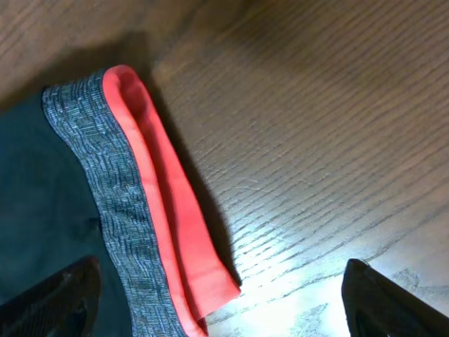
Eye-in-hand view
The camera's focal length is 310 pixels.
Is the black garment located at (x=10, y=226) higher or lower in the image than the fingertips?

The black garment located at (x=10, y=226) is higher in the image.

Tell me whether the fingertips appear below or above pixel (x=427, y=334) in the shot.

The fingertips appear above pixel (x=427, y=334) in the shot.

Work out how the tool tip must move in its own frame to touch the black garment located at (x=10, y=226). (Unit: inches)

The gripper should go 6.2 inches to the left, 2.4 inches down and 4.6 inches forward.

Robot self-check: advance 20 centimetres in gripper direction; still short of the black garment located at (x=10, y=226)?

no

